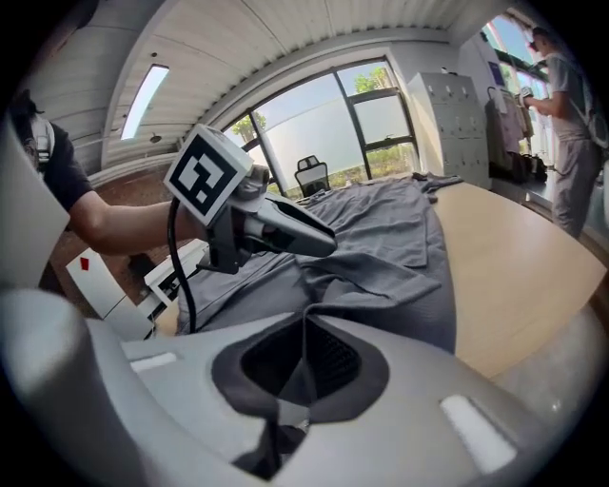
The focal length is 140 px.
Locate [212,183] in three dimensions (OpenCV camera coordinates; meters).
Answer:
(-0.074, -0.048, 0.097)

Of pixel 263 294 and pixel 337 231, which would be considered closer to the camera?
pixel 263 294

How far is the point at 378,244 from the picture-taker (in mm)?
239

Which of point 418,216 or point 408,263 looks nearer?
point 408,263

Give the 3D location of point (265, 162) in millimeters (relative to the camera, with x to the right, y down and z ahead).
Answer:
(-799, -1632, 2580)

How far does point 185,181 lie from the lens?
9.2 centimetres

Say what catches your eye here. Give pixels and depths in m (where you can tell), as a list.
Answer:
- garment (381, 247): 0.229 m
- hem (303, 358)

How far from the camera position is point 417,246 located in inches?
7.58

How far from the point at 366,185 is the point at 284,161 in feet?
7.65

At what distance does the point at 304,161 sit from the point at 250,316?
221.9 centimetres

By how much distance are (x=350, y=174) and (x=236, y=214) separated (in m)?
2.70

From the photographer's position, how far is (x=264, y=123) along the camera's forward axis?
2189 mm

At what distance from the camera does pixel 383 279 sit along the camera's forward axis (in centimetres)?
15.8

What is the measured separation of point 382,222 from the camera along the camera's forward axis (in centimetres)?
30.2

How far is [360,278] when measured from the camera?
0.564 feet

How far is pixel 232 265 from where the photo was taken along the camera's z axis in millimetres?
164

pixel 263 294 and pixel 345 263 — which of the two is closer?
pixel 345 263

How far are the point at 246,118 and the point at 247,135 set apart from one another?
35.2 centimetres
